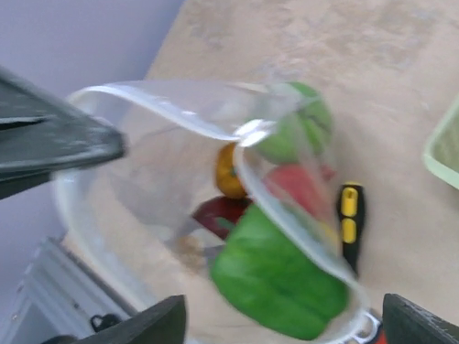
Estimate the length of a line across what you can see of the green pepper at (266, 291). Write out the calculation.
Real size ≈ 4.7 cm
Edges: (246, 315), (302, 252)
Apparent size = sqrt((302 - 246)^2 + (315 - 252)^2) = 84 px
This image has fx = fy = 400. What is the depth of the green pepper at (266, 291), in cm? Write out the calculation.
Distance from the camera = focal length * real size / apparent size = 400 * 4.7 / 84 = 22.4 cm
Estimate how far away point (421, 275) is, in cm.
38.1
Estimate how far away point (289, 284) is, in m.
0.223
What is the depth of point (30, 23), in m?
0.496
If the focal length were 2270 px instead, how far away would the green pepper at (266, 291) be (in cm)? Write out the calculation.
Distance from the camera = focal length * real size / apparent size = 2270 * 4.7 / 84 = 127.0 cm
